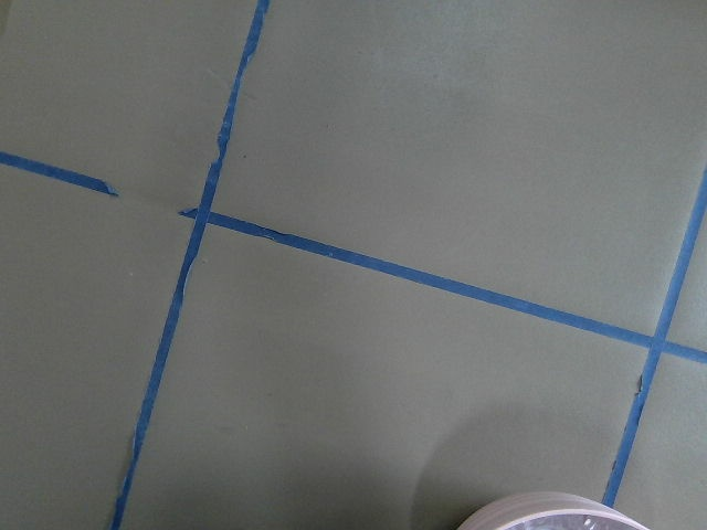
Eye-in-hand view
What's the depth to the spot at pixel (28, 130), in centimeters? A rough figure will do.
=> 43
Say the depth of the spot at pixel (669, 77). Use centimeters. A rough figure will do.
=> 43
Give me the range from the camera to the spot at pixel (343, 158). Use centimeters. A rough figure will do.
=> 43
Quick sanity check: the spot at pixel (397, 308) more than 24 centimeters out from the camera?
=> Yes.
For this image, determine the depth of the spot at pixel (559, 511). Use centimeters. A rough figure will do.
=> 34
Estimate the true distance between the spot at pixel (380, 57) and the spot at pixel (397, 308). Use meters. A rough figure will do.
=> 0.21
